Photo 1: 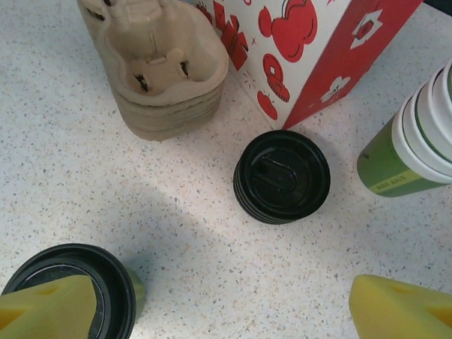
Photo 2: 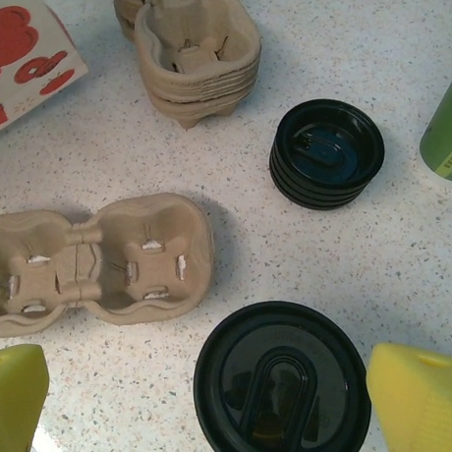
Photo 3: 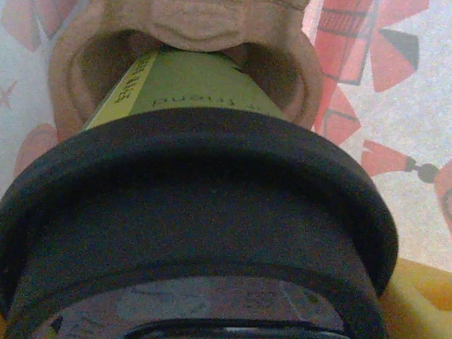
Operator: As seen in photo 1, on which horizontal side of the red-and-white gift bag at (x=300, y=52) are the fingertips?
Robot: left
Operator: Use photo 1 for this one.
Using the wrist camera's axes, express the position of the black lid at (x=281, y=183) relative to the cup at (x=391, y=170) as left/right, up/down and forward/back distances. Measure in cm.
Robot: 9.5 left, 1.2 down, 2.8 forward
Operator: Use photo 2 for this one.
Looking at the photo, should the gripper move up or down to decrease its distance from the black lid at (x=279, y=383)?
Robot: down
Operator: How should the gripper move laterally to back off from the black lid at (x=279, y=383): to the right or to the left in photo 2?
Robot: left
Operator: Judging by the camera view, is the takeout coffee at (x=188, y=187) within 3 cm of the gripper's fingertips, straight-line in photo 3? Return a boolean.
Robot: False
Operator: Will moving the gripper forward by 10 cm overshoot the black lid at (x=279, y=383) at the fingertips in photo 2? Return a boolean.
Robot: True
